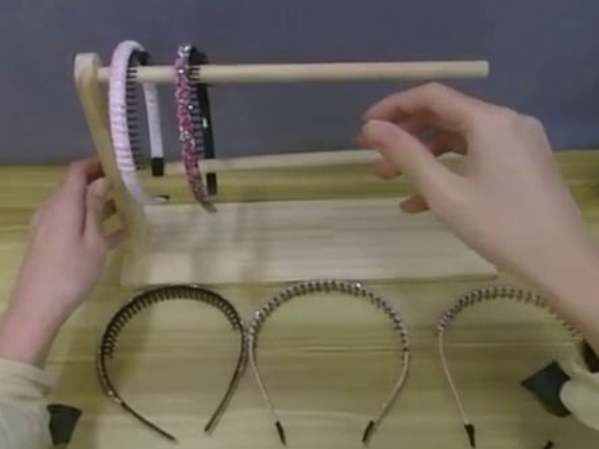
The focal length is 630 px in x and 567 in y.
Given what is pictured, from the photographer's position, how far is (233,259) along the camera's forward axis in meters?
0.58

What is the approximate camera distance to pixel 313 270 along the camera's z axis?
22.46 inches

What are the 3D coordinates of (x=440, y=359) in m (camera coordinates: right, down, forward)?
(0.111, 0.120, 0.521)

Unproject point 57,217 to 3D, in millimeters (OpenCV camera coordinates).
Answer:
(-170, -5, 432)

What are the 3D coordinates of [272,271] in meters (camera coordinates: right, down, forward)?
(-0.025, 0.047, 0.570)

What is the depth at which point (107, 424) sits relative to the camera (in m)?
0.48

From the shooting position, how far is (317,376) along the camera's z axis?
0.51 m

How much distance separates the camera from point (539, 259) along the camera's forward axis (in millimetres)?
307

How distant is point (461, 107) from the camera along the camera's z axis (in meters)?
0.32

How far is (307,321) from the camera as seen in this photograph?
1.770ft

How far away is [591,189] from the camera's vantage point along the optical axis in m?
0.66

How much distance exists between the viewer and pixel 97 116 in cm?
40.0

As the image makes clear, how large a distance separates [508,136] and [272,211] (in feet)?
1.08
